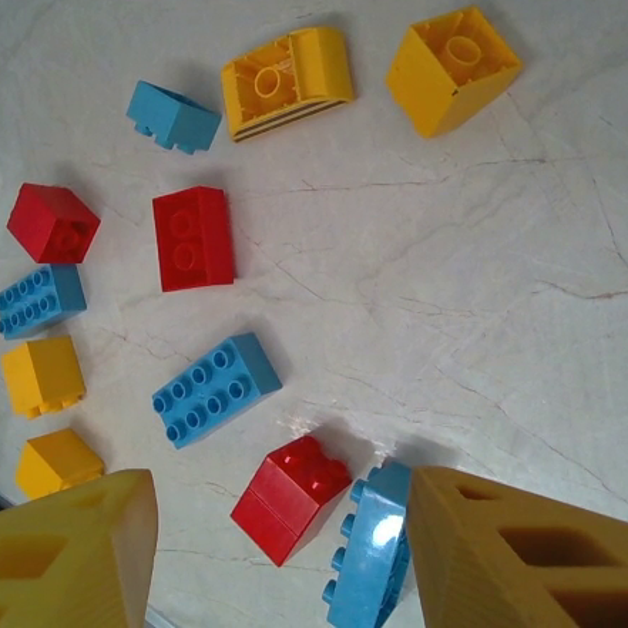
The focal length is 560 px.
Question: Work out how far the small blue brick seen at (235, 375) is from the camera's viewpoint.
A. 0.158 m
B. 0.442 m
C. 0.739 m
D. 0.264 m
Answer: D

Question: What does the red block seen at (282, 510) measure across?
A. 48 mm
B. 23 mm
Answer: A

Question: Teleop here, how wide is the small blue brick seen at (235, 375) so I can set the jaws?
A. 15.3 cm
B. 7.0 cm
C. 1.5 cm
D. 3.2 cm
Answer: D

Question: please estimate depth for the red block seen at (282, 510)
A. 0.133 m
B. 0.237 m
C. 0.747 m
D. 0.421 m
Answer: B

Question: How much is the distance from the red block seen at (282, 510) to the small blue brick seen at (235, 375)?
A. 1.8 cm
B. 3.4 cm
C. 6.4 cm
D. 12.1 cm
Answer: C

